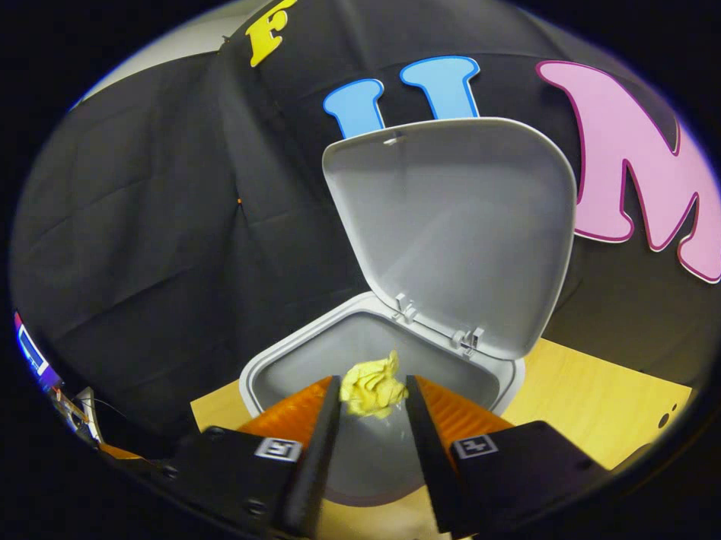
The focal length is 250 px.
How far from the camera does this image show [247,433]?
0.204 feet

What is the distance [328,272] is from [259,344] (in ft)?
1.759

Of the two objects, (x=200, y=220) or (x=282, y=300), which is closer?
(x=200, y=220)

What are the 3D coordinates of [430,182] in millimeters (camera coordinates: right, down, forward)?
(44, -63, 139)

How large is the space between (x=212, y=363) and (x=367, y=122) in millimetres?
1207

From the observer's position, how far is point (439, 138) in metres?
0.110

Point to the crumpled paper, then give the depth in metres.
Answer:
(371, 387), 0.126 metres

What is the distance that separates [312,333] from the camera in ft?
0.867

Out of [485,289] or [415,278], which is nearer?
[485,289]

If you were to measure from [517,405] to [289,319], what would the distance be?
0.737 meters

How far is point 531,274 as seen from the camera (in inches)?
4.72

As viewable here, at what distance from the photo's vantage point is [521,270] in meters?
0.125

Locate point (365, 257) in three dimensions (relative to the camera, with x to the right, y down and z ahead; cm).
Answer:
(0.6, -1.5, 25.7)

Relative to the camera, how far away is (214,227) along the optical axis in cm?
57.4

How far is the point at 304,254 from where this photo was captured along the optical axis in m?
0.646

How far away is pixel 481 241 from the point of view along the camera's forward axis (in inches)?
5.47

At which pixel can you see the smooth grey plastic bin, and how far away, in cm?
(297, 361), 26.5 cm

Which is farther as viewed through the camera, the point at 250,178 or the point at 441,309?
the point at 250,178

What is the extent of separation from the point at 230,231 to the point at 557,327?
2.761 ft
